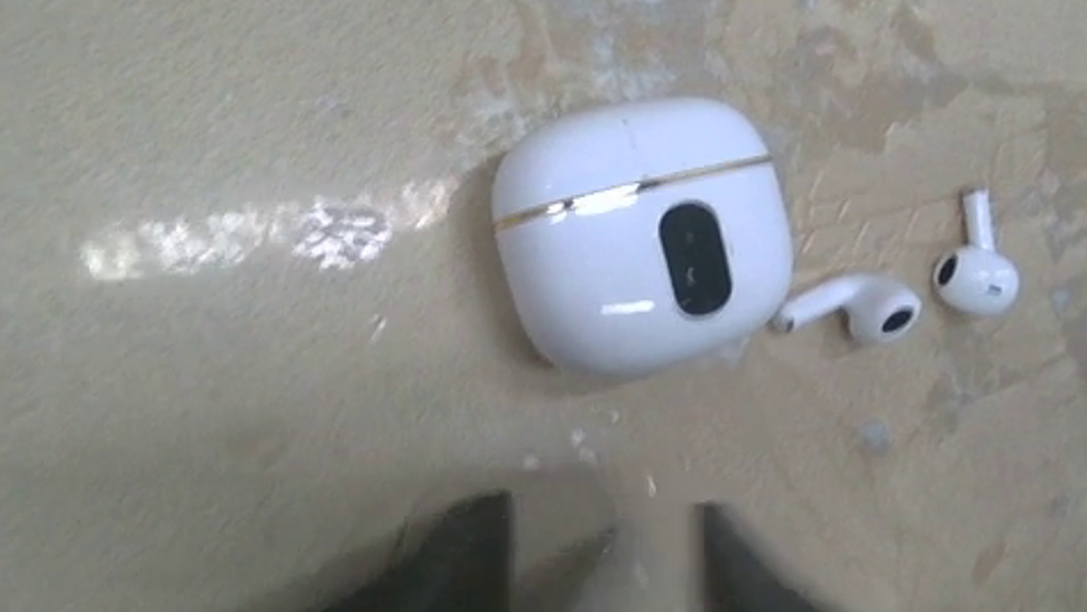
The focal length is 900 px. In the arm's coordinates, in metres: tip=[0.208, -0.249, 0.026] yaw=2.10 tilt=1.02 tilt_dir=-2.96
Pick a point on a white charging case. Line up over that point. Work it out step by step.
White charging case: pixel (638, 214)
Spot straight below the gripper: (564, 519)
Offset right in the picture ~ 0.000 m
Offset up in the picture ~ 0.049 m
Picture right, in the arm's axes = (cos(yaw), sin(yaw)) = (cos(2.10), sin(2.10)) = (-0.505, 0.863)
Picture up, in the arm's axes = (-sin(yaw), cos(yaw)) = (-0.863, -0.505)
Move = offset right * picture right + offset up * picture up = 0.000 * (-0.505, 0.863) + 0.049 * (-0.863, -0.505) = (-0.042, -0.025) m
Goal = tip + move = (0.208, -0.249) + (-0.042, -0.025) = (0.166, -0.274) m
Length of the move = sqrt((-0.042)**2 + (-0.025)**2) = 0.049 m
Lined up already (within 0.02 m)? 0.049 >= 0.02, so no
